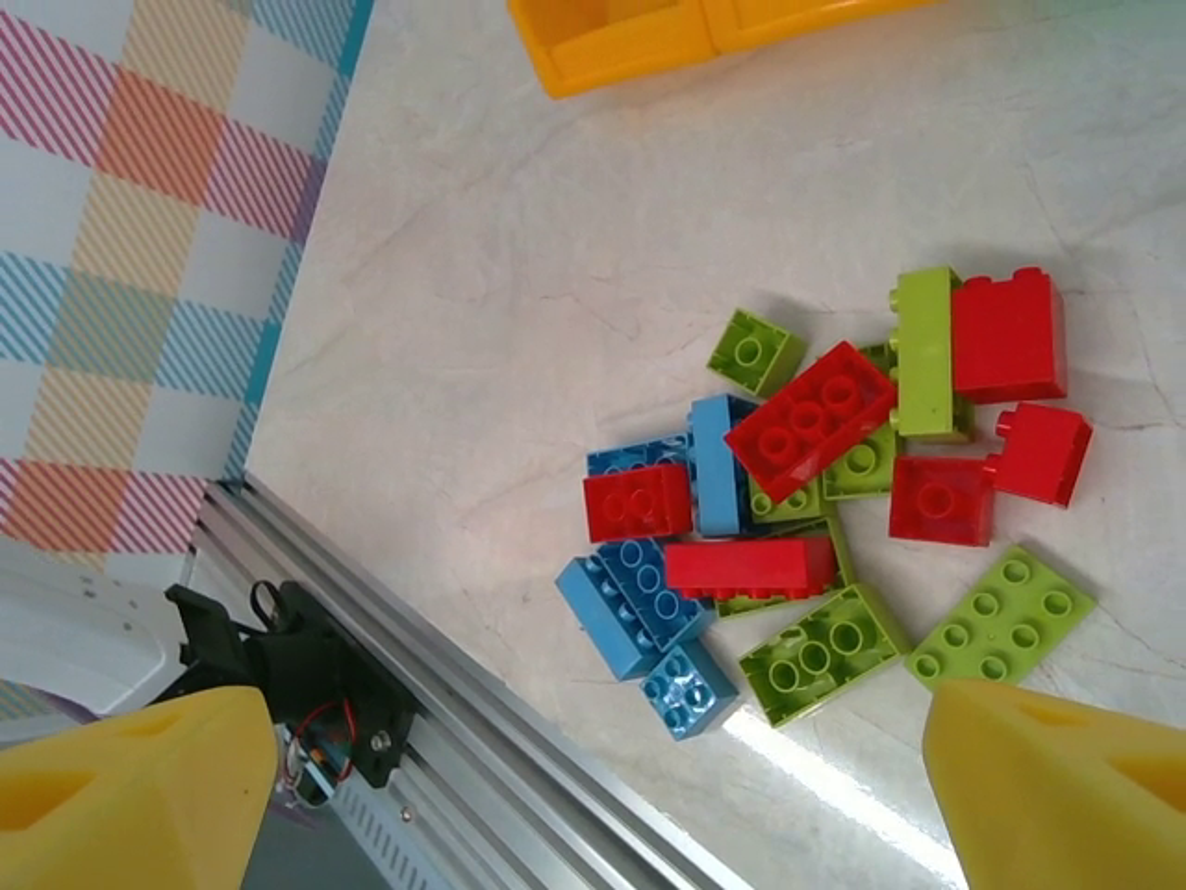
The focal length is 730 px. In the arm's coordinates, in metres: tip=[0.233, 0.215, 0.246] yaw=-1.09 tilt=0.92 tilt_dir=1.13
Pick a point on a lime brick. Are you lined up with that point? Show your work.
Lime brick: pixel (1023, 607)
Spot straight below the gripper: (985, 647)
Gap right in the picture ≈ 0.014 m
Gap up in the picture ≈ 0.014 m
Picture right, in the arm's axes = (cos(yaw), sin(yaw)) = (cos(-1.09), sin(-1.09)) = (0.462, -0.887)
Picture up, in the arm's axes = (-sin(yaw), cos(yaw)) = (0.887, 0.462)
Move = gap right * picture right + gap up * picture up = 0.014 * (0.462, -0.887) + 0.014 * (0.887, 0.462) = (0.019, -0.006) m
New position = tip + move = (0.233, 0.215) + (0.019, -0.006) = (0.252, 0.209) m
Distance to move = sqrt(0.019^2 + (-0.006)^2) = 0.01992 m
Lined up (within 0.02 m)? 0.01992 < 0.02, so yes
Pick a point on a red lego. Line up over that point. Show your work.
Red lego: pixel (1007, 323)
Spot straight below the gripper: (985, 647)
Gap right in the picture ≈ 0.026 m
Gap up in the picture ≈ 0.112 m
Picture right, in the arm's axes = (cos(yaw), sin(yaw)) = (cos(-1.09), sin(-1.09)) = (0.462, -0.887)
Picture up, in the arm's axes = (-sin(yaw), cos(yaw)) = (0.887, 0.462)
Move = gap right * picture right + gap up * picture up = 0.026 * (0.462, -0.887) + 0.112 * (0.887, 0.462) = (0.111, 0.029) m
New position = tip + move = (0.233, 0.215) + (0.111, 0.029) = (0.344, 0.244) m
Distance to move = sqrt(0.111^2 + 0.029^2) = 0.115 m
Lined up before moving (within 0.02 m)? 0.115 >= 0.02, so no
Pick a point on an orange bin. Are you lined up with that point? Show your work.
Orange bin: pixel (586, 45)
Spot straight below the gripper: (985, 647)
Gap right in the picture ≈ -0.151 m
Gap up in the picture ≈ 0.320 m
Picture right, in the arm's axes = (cos(yaw), sin(yaw)) = (cos(-1.09), sin(-1.09)) = (0.462, -0.887)
Picture up, in the arm's axes = (-sin(yaw), cos(yaw)) = (0.887, 0.462)
Move = gap right * picture right + gap up * picture up = -0.151 * (0.462, -0.887) + 0.320 * (0.887, 0.462) = (0.214, 0.282) m
New position = tip + move = (0.233, 0.215) + (0.214, 0.282) = (0.447, 0.497) m
Distance to move = sqrt(0.214^2 + 0.282^2) = 0.354 m
Lined up (within 0.02 m)? 0.354 >= 0.02, so no
